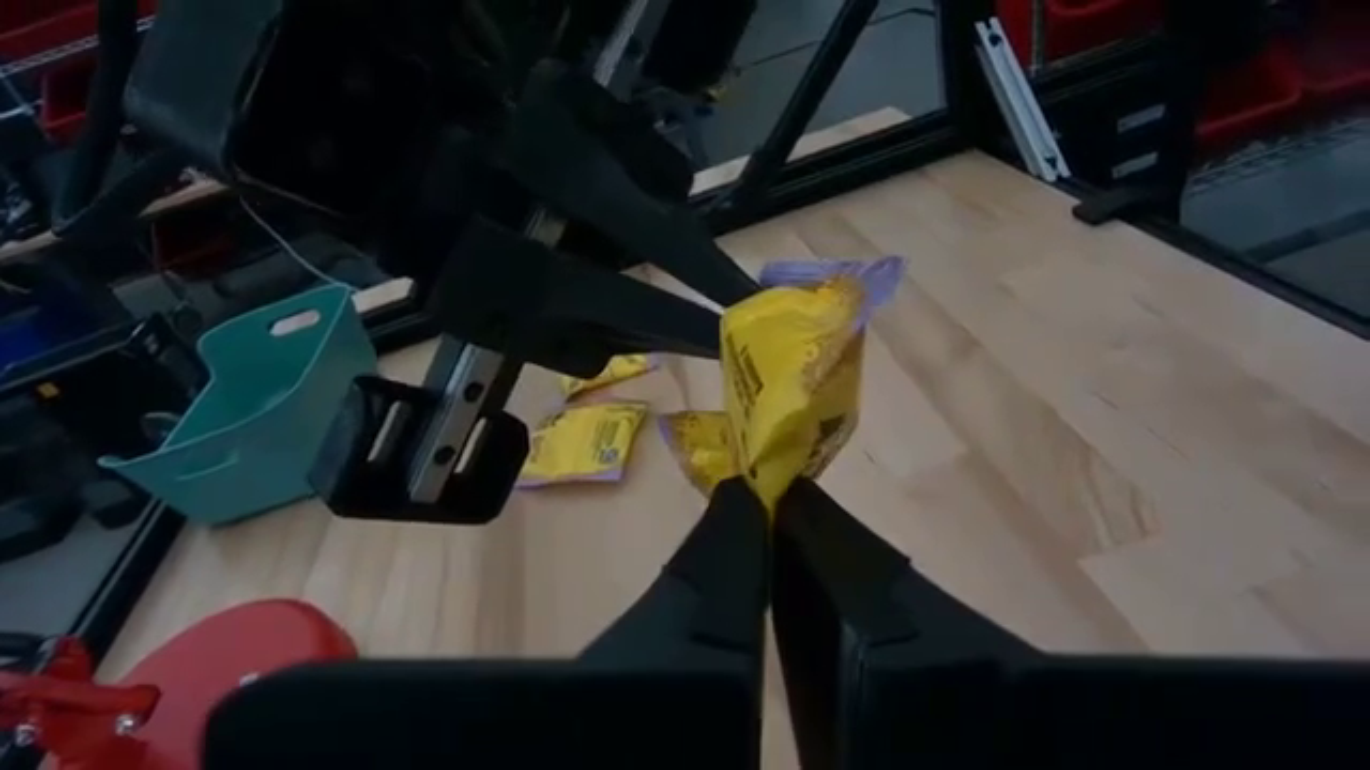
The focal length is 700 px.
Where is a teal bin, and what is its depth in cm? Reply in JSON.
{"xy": [287, 353], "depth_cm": 61.5}
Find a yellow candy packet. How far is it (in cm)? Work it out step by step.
Location: (797, 324)
Edges: (722, 329), (858, 407)
Apparent size = sqrt((858 - 722)^2 + (407 - 329)^2) = 157 px
Actual size ≈ 2.4 cm
Depth = focal length * actual size / apparent size = 700 * 2.4 / 157 = 10.7 cm
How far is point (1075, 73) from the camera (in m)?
0.65
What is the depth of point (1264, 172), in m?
1.71
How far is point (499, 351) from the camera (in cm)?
17.7
